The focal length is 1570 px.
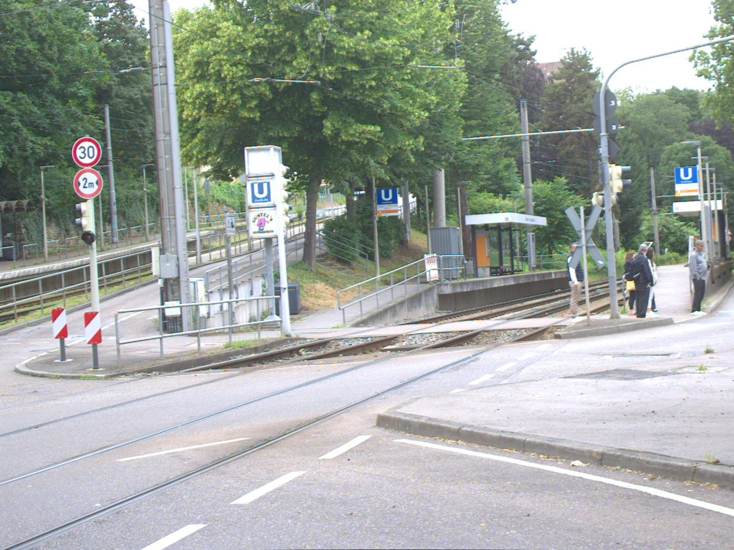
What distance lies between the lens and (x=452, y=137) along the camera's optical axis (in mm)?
56711

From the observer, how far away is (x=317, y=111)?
4775cm

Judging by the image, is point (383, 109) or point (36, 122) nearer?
point (383, 109)

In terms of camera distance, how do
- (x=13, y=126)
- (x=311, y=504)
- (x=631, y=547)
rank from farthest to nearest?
(x=13, y=126) → (x=311, y=504) → (x=631, y=547)

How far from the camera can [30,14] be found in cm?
6993

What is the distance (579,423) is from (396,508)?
405 centimetres

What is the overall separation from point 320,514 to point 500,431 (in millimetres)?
3440

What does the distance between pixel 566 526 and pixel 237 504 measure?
2.33m

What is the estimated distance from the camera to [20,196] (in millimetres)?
76563

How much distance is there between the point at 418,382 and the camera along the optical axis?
19911 mm

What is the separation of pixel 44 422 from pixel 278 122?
1296 inches

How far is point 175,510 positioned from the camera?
9.95 m

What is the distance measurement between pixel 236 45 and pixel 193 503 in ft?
121

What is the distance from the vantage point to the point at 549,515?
9.15 meters

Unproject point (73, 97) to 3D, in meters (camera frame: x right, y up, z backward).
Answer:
(-14.82, 8.88, -79.39)

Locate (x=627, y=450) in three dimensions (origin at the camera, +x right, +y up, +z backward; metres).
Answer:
(1.88, -1.26, -11.32)

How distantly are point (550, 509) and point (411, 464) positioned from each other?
8.03 ft

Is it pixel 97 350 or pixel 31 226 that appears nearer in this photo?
pixel 97 350

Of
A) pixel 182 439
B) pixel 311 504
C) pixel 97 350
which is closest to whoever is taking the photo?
pixel 311 504

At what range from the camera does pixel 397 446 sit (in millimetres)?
12953

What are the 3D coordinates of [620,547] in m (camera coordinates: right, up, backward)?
(1.31, -1.40, -8.11)

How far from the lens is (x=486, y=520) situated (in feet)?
29.7

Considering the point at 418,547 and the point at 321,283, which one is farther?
the point at 321,283
